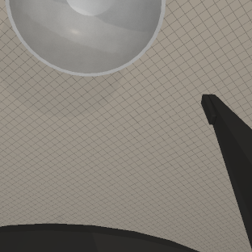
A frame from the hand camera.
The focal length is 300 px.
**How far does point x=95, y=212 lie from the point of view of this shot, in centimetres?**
46.5 cm.

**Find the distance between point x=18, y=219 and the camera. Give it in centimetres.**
47.6 cm.

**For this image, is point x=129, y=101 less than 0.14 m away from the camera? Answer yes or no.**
No.

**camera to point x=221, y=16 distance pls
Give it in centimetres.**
27.0 cm.

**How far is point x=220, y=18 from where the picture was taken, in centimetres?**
27.1 cm.

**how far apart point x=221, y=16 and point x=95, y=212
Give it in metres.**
0.329 m.

